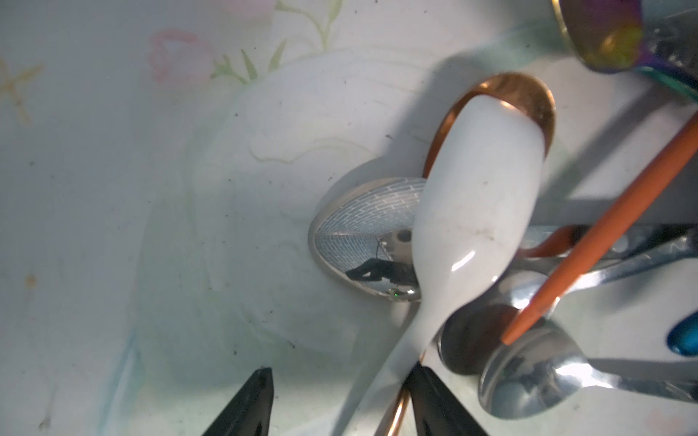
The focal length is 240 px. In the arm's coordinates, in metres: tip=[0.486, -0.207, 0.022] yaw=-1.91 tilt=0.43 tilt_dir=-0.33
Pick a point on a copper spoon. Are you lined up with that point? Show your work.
Copper spoon: at (529, 90)
Where the gripper would land: (343, 360)
Offset right in the picture ≈ 0.063 m
Offset up in the picture ≈ 0.093 m
Picture right, in the arm's axes = (cos(yaw), sin(yaw)) = (cos(-1.91), sin(-1.91)) = (-0.333, -0.943)
Picture up, in the arm's axes = (-sin(yaw), cos(yaw)) = (0.943, -0.333)
Move = offset right × picture right + offset up × picture up = 0.063 × (-0.333, -0.943) + 0.093 × (0.943, -0.333) = (0.067, -0.090) m
New position = tip + move = (0.486, -0.207) + (0.067, -0.090) = (0.553, -0.297) m
Distance to move = √(0.067² + (-0.090)²) = 0.112 m
Lined up (within 0.02 m)? 0.112 ≥ 0.02, so no
